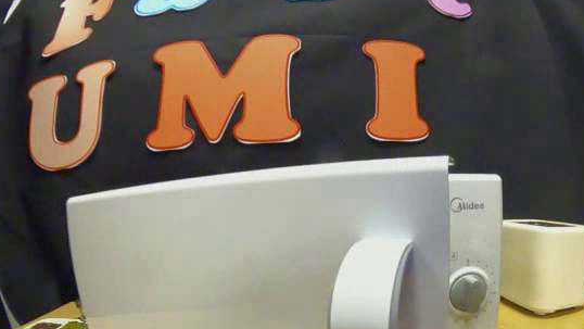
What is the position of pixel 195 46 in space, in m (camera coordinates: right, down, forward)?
(-0.253, -0.350, 0.827)

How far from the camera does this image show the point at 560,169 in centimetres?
66.4

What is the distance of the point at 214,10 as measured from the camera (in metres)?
0.839

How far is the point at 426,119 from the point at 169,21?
2.390ft

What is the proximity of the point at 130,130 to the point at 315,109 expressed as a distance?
46.0 cm

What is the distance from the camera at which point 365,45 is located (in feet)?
2.824

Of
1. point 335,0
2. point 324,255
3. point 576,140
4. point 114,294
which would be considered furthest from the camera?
point 335,0

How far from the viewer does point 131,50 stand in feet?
2.682

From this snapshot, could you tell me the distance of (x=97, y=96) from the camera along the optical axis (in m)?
0.803

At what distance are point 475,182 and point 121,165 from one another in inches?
31.58

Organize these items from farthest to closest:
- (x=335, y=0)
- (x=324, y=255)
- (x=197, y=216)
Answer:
(x=335, y=0) → (x=197, y=216) → (x=324, y=255)

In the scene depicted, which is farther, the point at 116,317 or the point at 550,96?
the point at 550,96

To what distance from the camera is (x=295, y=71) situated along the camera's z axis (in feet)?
2.779

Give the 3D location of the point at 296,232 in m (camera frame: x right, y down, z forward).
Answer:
(0.002, 0.034, 0.150)

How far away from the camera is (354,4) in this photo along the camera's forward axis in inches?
33.93

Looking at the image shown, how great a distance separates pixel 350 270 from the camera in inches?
4.63

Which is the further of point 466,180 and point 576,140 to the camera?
point 576,140

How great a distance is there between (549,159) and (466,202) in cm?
64.7

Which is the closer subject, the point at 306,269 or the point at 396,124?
the point at 306,269

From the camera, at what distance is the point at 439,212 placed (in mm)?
126

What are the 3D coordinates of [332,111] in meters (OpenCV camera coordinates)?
(0.094, -0.148, 0.831)

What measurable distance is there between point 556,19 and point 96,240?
1.227m

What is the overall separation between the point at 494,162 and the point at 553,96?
11.52 inches
